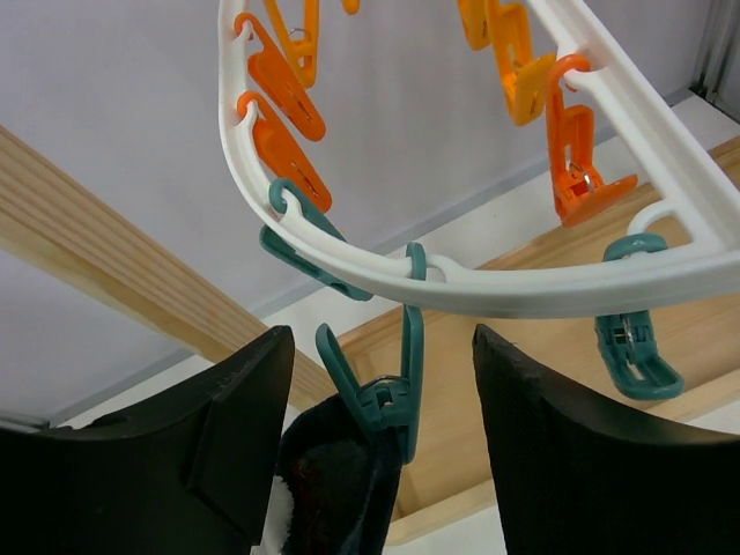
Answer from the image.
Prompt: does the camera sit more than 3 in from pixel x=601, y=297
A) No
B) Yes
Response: B

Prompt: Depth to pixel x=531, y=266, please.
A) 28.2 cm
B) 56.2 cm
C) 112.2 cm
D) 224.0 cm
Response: B

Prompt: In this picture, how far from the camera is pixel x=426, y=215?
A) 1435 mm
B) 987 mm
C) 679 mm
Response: C

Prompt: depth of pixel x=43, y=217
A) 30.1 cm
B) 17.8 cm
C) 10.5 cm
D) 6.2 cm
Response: B

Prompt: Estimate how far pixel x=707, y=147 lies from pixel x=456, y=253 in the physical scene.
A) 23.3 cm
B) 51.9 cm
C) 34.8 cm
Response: C

